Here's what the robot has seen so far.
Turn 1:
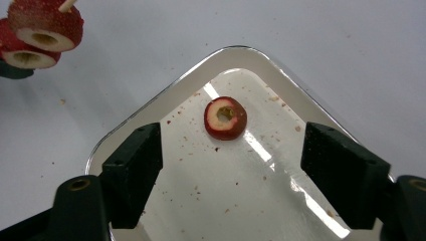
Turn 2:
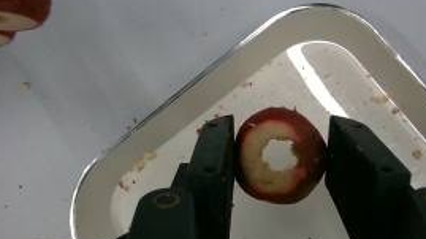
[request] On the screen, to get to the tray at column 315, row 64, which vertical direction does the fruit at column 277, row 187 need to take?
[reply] Up
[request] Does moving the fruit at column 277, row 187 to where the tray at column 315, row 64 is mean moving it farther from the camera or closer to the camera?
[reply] Farther
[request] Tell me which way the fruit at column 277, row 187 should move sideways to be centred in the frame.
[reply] Left
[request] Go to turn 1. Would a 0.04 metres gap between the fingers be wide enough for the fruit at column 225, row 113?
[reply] Yes
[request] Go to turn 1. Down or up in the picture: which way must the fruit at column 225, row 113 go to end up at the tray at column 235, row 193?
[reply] Down
